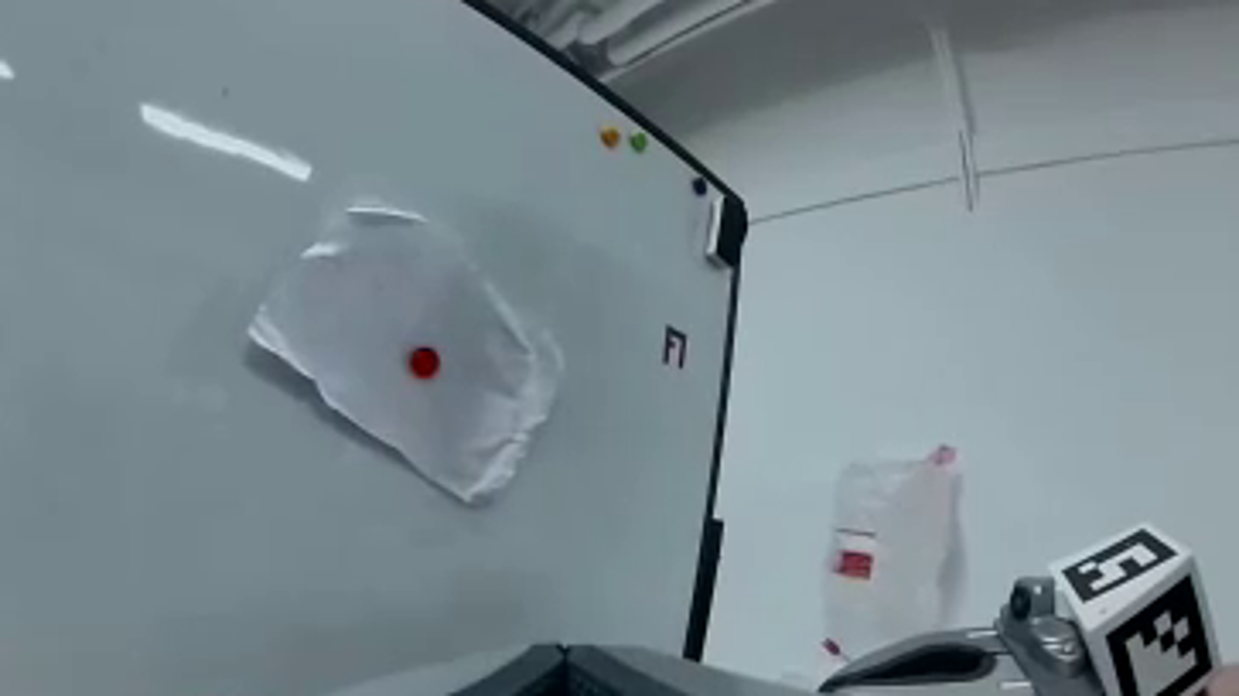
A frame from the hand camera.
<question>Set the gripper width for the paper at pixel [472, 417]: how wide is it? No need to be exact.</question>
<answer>0.29 m</answer>
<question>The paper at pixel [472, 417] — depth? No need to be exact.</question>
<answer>0.53 m</answer>
